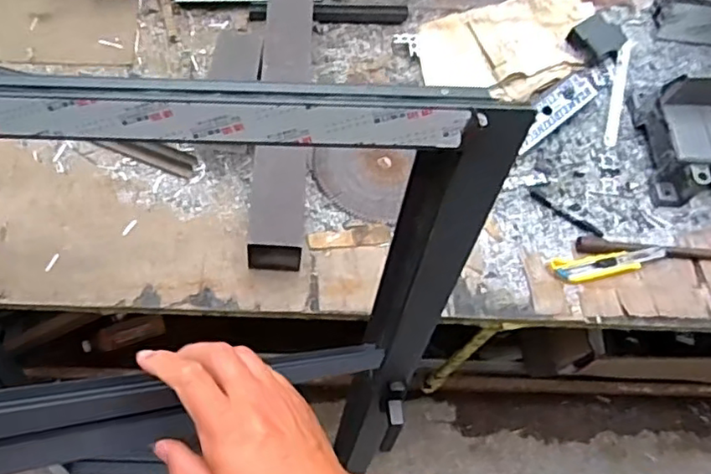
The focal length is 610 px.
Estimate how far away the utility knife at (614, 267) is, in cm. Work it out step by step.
Edge pixels: (549, 268), (666, 254)
Real size parallel to the image plane ≈ 18.6 cm
Apparent size = sqrt((666 - 549)^2 + (268 - 254)^2) = 118 px
Distance from the camera = focal length * real size / apparent size = 610 * 18.6 / 118 = 96.2 cm
